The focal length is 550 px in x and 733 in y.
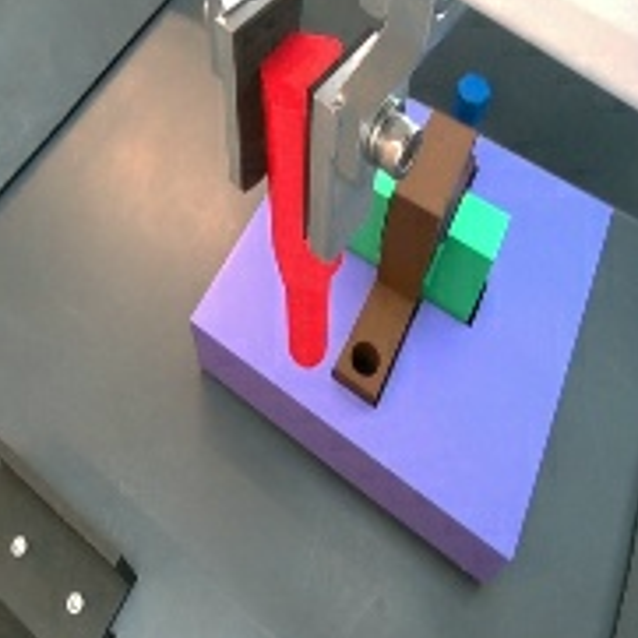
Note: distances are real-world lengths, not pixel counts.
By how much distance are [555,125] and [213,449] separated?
0.356 meters

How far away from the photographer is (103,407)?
398mm

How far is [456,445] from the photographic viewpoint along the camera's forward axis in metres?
0.351

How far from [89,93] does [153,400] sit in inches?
10.49

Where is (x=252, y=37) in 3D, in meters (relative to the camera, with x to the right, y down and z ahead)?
(-0.016, -0.051, 0.130)

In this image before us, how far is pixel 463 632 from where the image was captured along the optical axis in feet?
1.180

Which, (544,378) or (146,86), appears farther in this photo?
(146,86)

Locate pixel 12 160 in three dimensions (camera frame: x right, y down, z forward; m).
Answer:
(-0.277, -0.108, 0.470)

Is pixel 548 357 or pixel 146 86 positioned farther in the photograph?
pixel 146 86

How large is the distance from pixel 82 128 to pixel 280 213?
1.404 feet

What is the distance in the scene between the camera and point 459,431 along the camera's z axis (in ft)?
1.164

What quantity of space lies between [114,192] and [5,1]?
167mm

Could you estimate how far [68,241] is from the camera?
1.485 feet

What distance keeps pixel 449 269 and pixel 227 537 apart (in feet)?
0.652

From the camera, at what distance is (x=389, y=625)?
358 mm

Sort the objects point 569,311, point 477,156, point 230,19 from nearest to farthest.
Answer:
1. point 230,19
2. point 569,311
3. point 477,156

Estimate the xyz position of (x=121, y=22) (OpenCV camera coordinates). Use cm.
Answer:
(-20.2, -22.9, 54.3)

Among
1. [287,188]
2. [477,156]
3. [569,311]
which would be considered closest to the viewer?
[287,188]

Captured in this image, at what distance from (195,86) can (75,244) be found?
6.83 inches

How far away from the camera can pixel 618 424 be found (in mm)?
426

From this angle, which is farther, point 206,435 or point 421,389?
point 206,435

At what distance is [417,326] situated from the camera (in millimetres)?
383

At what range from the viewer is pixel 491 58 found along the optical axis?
0.489m
